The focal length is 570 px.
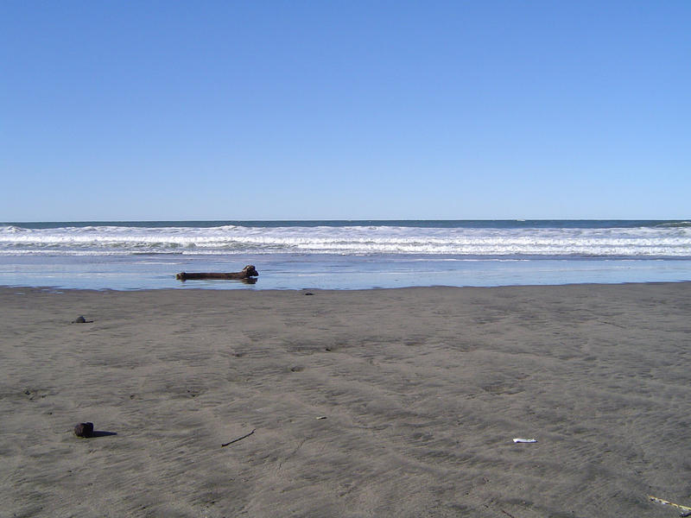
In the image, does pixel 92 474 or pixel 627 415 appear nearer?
pixel 92 474

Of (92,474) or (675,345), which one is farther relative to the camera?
(675,345)

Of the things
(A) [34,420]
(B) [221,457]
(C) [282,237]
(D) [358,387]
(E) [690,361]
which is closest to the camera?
(B) [221,457]

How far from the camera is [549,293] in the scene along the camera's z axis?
35.4ft

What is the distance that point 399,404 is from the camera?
4207 millimetres

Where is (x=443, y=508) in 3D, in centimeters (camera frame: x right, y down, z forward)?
(48, 121, 278)

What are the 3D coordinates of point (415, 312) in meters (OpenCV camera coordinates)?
(1.05, 0.79, 8.48)

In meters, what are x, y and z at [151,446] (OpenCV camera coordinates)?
(-1.17, 1.13, 3.44)

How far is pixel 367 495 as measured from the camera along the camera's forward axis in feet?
9.45

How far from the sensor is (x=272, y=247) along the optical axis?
2934 centimetres

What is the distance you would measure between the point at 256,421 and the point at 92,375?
195 centimetres

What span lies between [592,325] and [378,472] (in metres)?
5.32

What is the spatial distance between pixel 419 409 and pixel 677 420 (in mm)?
1776

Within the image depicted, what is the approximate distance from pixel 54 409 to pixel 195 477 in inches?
65.2

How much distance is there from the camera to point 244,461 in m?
3.24

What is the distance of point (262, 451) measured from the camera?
3.37m

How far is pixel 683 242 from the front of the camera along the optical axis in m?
30.3

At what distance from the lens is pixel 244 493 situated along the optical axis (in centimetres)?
289

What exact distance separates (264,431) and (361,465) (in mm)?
784

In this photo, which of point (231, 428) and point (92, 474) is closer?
point (92, 474)

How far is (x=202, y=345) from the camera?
241 inches

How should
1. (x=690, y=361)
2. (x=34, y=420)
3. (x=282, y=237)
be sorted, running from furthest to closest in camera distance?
(x=282, y=237) → (x=690, y=361) → (x=34, y=420)

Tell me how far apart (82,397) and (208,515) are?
7.13ft
